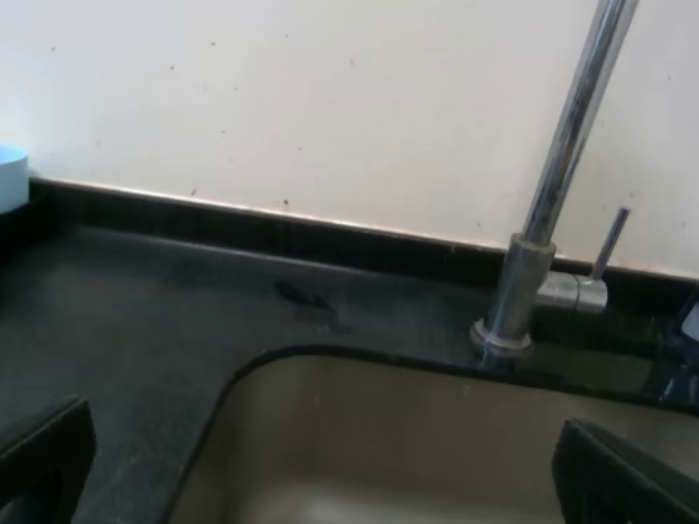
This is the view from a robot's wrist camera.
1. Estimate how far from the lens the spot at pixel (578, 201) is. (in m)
0.49
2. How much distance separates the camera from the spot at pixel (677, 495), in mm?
70
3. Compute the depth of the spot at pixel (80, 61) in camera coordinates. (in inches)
18
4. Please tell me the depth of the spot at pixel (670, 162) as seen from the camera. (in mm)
467
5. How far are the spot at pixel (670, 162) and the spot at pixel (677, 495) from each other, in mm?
490
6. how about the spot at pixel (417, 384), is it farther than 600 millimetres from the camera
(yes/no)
no
